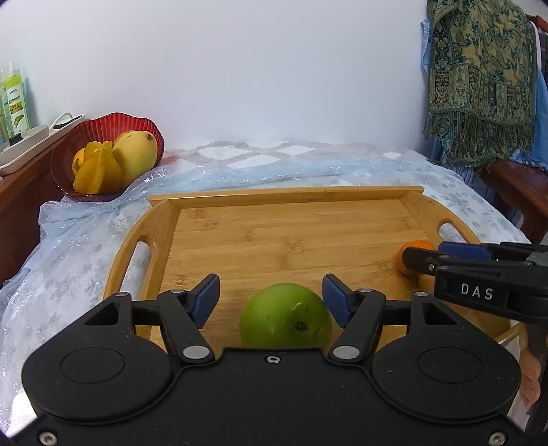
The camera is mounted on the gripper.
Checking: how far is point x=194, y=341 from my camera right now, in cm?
6.5 cm
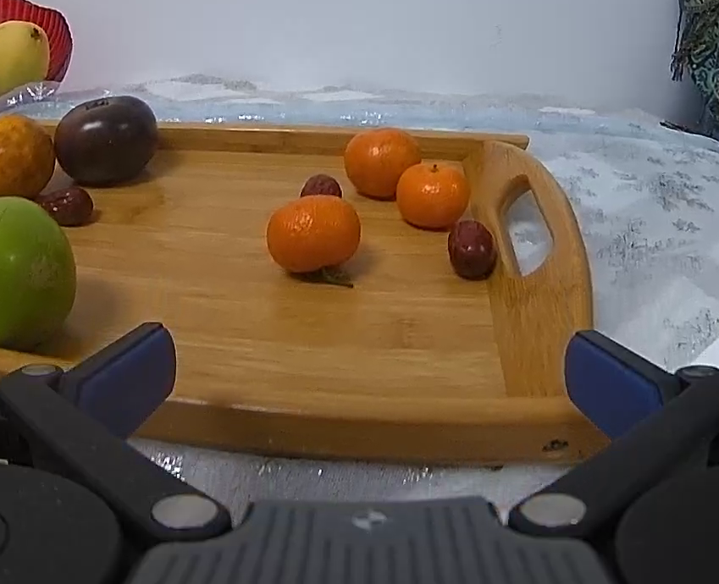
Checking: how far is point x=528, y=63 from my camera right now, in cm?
71.3 cm
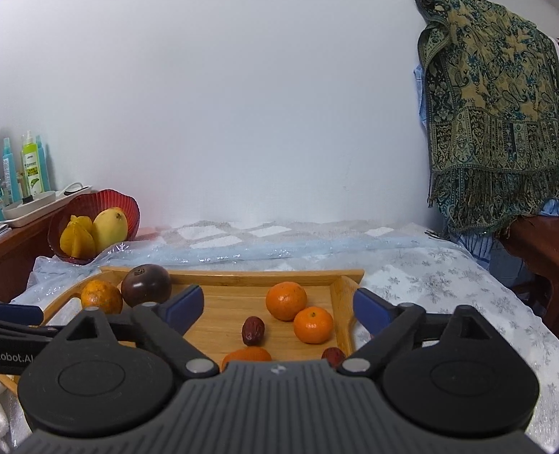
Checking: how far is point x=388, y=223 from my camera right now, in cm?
61.1 cm
